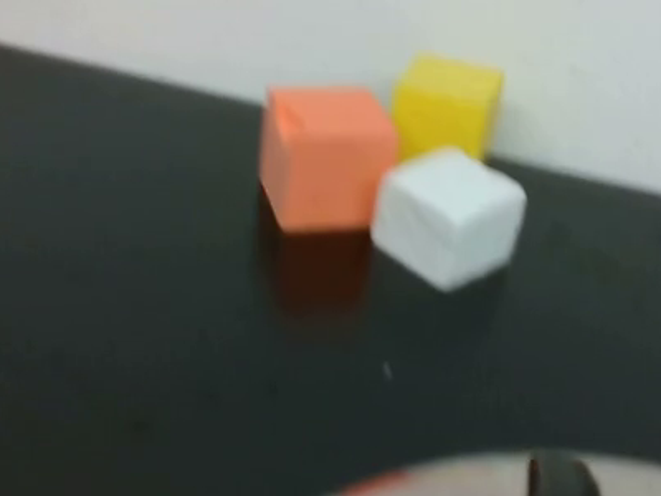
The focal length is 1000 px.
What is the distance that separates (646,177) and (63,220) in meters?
0.216

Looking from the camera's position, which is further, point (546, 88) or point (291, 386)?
point (546, 88)

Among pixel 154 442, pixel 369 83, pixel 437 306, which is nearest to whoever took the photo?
pixel 154 442

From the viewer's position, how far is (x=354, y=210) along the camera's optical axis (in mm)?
334

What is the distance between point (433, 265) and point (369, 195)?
3.6 centimetres

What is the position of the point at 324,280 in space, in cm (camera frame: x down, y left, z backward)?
(1.0, 0.2, -31.1)

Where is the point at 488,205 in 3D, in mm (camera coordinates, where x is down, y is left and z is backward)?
(-13, -49, -306)

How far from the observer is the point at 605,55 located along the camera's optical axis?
366mm

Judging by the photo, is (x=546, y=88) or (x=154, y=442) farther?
(x=546, y=88)

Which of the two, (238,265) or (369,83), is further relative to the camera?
(369,83)

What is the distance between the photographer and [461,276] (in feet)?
1.035

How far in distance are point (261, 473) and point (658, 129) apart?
0.217m

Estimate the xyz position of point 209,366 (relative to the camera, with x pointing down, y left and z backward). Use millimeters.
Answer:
(32, 32, -271)

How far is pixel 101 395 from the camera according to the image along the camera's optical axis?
0.844ft

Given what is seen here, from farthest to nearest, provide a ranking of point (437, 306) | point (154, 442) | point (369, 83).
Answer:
point (369, 83)
point (437, 306)
point (154, 442)

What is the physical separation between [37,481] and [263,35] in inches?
8.68

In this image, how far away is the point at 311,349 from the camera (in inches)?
11.09

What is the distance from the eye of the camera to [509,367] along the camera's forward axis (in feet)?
0.930

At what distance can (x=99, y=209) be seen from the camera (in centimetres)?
33.2

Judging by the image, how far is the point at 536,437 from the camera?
0.854ft

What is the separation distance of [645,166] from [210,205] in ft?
0.552

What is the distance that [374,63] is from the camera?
393 millimetres

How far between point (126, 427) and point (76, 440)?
0.012 metres
